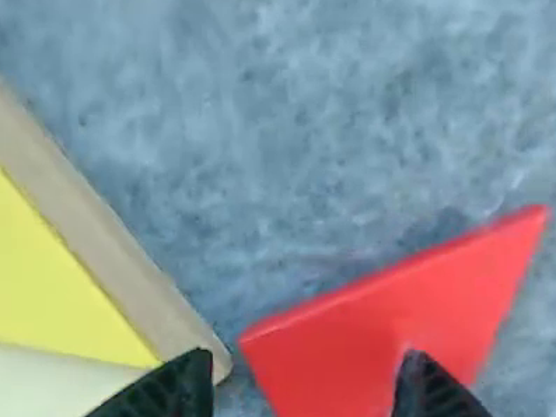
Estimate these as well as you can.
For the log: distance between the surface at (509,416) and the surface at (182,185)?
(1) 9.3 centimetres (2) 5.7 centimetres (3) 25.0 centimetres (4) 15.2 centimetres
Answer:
1
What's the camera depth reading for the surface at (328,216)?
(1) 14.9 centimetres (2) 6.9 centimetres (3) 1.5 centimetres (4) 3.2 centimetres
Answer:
1
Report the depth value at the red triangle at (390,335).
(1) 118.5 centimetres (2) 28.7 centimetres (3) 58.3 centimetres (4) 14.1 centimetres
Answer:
4
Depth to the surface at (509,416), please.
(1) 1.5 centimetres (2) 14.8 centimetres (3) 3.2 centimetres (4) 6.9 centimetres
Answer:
2
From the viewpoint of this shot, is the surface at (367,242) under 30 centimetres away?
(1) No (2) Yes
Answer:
2
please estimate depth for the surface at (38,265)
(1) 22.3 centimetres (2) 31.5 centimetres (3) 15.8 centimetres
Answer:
3
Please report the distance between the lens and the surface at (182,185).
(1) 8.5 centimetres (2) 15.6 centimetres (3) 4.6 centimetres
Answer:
2
